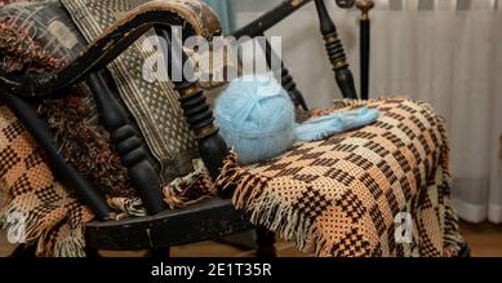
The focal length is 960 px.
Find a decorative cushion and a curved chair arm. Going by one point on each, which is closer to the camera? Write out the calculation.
Decorative cushion: pixel (128, 65), depth ≈ 183.4 cm
Curved chair arm: pixel (111, 44), depth ≈ 161.7 cm
Depths: 161.7 < 183.4
Closer to the camera: curved chair arm
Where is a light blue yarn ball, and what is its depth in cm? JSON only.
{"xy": [256, 118], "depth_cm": 172.9}
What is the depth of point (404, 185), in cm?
171.3
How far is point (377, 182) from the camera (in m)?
1.640
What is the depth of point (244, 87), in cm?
176.5
